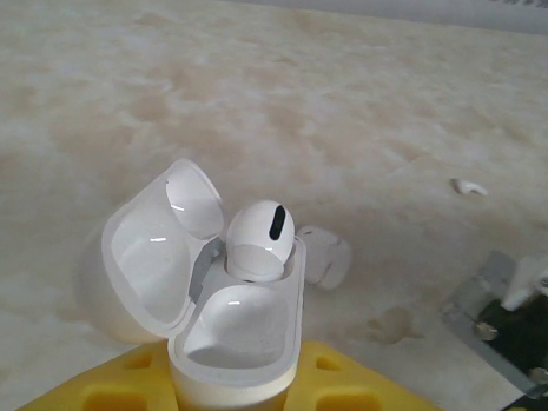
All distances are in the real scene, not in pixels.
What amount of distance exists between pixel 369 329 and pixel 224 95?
0.258 metres

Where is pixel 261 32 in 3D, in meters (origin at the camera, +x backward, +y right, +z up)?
(-0.544, -0.016, 0.204)

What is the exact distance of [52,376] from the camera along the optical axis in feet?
0.868

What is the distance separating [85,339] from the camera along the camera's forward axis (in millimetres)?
283

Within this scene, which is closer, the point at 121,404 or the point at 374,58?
the point at 121,404

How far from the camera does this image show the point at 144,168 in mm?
376

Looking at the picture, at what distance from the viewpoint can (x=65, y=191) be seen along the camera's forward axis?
342mm

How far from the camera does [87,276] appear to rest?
0.218 ft

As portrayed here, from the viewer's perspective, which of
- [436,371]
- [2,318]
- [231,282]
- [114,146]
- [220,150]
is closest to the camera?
[231,282]

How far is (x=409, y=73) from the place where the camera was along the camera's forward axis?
0.576 metres

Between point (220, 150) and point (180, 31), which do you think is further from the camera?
point (180, 31)

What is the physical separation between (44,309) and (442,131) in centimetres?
43.3

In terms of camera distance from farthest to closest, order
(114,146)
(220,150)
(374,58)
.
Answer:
(374,58)
(220,150)
(114,146)

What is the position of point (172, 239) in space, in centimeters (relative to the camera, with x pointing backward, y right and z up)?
(-8.7, -1.9, -0.7)

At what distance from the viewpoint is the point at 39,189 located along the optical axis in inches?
13.26

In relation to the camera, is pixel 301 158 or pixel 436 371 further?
pixel 301 158

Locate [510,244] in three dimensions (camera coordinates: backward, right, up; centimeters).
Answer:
(-44.5, 21.6, -3.5)

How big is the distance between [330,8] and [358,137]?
0.245 meters

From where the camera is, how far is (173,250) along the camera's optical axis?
3.40 inches

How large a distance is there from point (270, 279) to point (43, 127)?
347 millimetres

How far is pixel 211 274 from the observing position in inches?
3.67

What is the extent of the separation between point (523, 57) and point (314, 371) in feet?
2.421

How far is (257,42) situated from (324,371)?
1.642 feet
